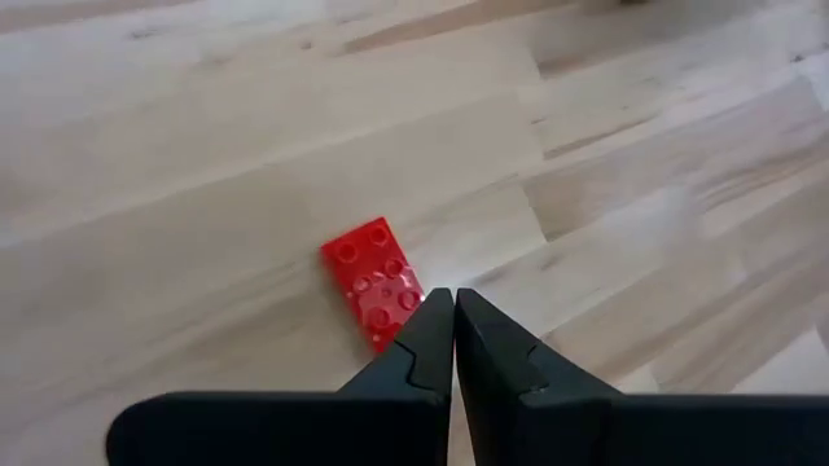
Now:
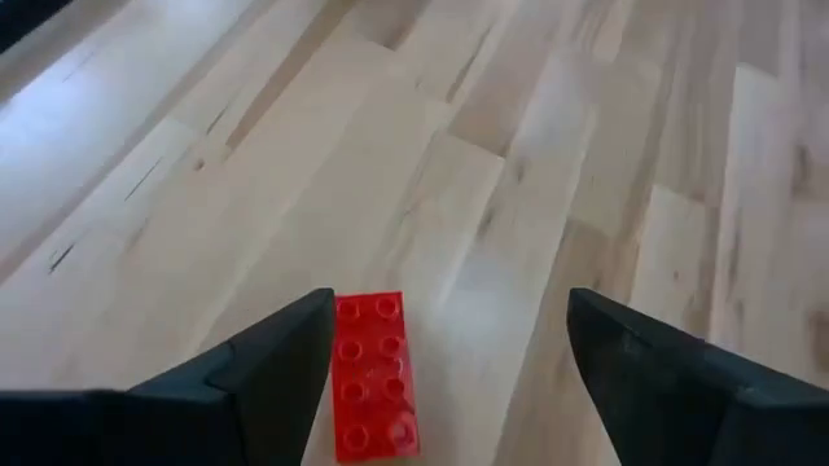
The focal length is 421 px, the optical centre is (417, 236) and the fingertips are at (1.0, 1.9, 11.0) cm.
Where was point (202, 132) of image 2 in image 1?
[333, 20]
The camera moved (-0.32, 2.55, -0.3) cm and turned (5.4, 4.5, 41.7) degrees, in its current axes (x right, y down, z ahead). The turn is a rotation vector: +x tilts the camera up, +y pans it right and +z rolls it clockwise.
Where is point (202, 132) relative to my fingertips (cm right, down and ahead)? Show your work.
Match in image 1: (333, 20)
Lens distortion: small
Without the rotation = (333, 20) rotated by (-5.4, -4.5, -41.7) degrees = (195, 179)
Parallax in y = 179 - 132 = 47 px
Pixels from centre = 179 - 236 = -57 px
Depth = (focal length × move down - pixels from centre × move ahead) / parallax = (421 × 2.55 - (-57) × (-0.3)) / 47 = (1073.55 - 17.1) / 47 = 1056.45 / 47 = 22.5 cm
Right of the camera = (x - centre x) × depth / focal length = (202 - 417) × 22.5 / 421 = -11.5 cm
Down from the camera = (y - centre y) × depth / focal length = (132 - 236) × 22.5 / 421 = -5.6 cm
From the fingertips = (right, down, depth) - fingertips = (-11.5, -5.6, 22.5) - (1.0, 1.9, 11.0) = (-12.5, -7.5, 11.5) cm
Between the fingers? no
